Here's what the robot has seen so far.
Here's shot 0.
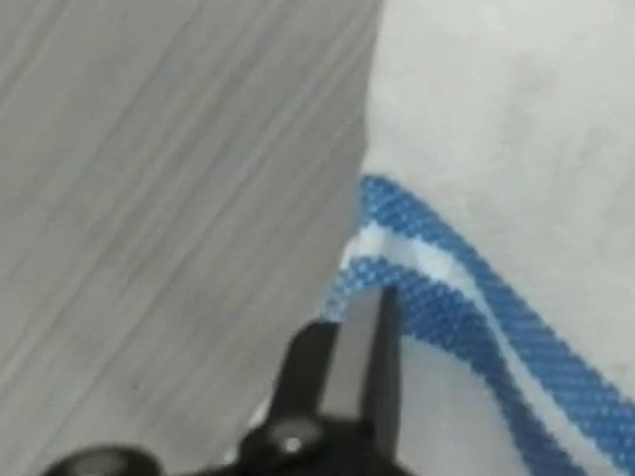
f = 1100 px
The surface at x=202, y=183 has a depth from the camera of 19.5 cm.
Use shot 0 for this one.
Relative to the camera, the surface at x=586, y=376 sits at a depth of 15.4 cm.
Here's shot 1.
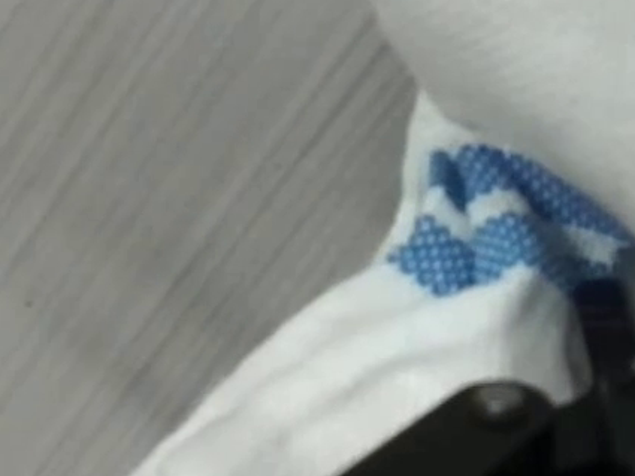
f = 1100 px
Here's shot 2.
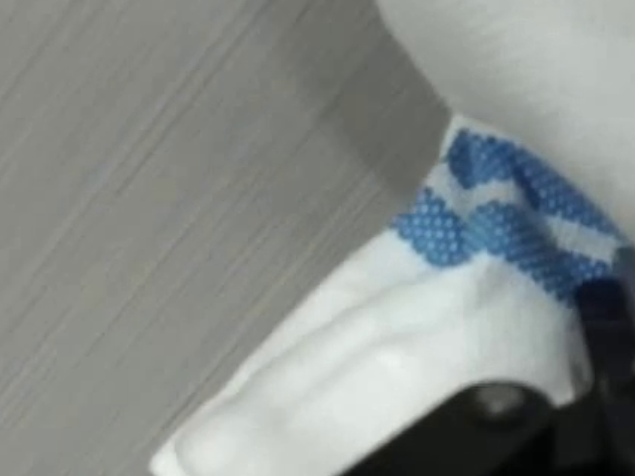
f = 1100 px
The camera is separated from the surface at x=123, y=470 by 36.9 cm.
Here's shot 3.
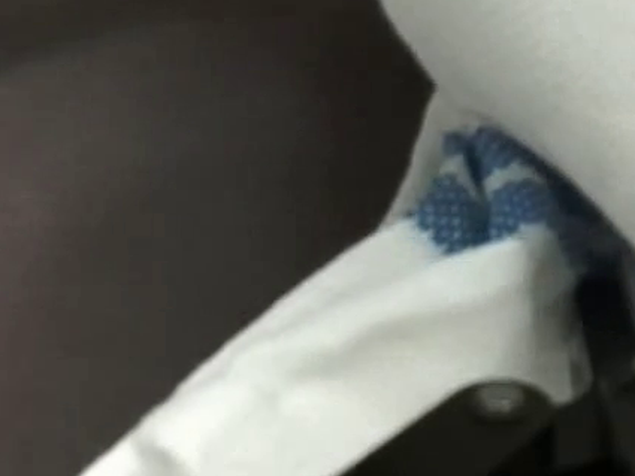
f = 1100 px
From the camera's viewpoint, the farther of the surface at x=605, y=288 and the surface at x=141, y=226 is the surface at x=141, y=226.
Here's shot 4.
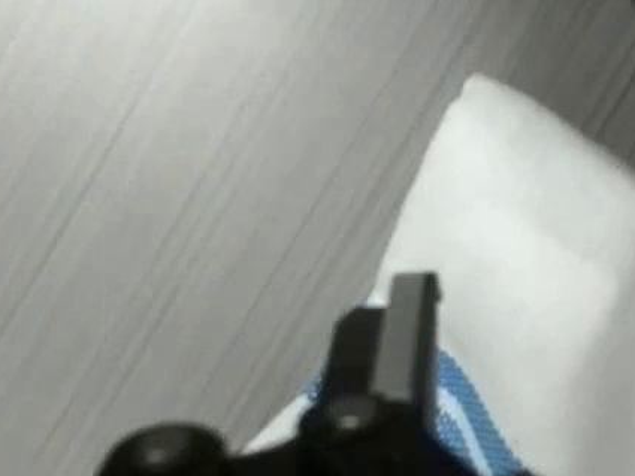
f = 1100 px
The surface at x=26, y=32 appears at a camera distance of 29.5 cm.
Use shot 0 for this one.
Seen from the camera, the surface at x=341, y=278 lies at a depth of 17.1 cm.
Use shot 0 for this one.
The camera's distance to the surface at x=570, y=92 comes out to 14.7 cm.
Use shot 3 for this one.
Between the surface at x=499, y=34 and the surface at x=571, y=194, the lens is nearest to the surface at x=499, y=34.
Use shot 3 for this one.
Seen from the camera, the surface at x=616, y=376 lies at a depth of 12.7 cm.
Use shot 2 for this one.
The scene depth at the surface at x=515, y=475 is 10.9 cm.
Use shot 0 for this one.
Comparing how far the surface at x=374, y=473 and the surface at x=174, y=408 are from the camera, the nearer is the surface at x=374, y=473.
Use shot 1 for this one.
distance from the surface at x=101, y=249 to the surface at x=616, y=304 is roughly 9.5 cm
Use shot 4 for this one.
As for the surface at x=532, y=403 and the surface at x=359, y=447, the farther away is the surface at x=532, y=403.
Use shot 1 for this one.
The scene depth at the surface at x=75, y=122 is 19.9 cm.
